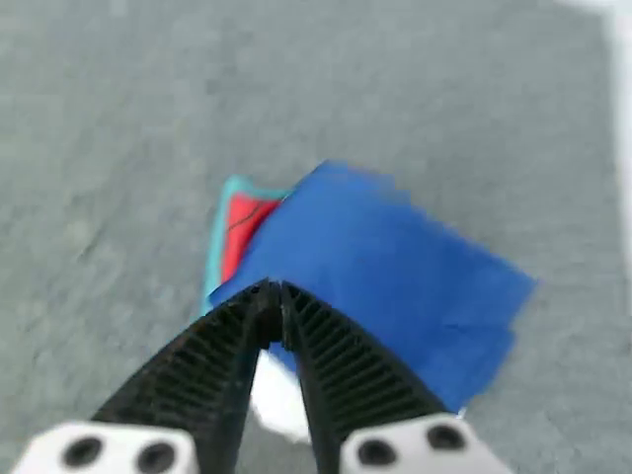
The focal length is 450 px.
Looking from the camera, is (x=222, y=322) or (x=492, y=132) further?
(x=492, y=132)

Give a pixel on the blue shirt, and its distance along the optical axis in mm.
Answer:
(395, 286), 304 mm

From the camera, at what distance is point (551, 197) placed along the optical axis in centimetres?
41.1

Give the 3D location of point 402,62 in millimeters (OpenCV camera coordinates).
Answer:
(79, -145, 386)

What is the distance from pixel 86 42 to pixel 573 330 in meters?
0.459

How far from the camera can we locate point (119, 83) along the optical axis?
0.320 metres

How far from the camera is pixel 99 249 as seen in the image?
0.993 ft

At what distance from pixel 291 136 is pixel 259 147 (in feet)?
0.092

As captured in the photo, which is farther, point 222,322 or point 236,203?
point 236,203

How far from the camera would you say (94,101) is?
1.031ft

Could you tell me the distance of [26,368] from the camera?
0.284 m

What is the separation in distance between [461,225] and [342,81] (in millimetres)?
158

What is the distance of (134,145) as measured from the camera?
317 millimetres

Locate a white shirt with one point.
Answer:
(278, 400)

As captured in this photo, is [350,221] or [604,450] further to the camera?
[604,450]

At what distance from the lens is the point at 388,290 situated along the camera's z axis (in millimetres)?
301

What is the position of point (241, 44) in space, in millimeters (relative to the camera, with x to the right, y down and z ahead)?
(-53, -144, 349)

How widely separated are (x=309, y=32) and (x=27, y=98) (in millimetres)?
214

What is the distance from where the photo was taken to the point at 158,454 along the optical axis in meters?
0.074
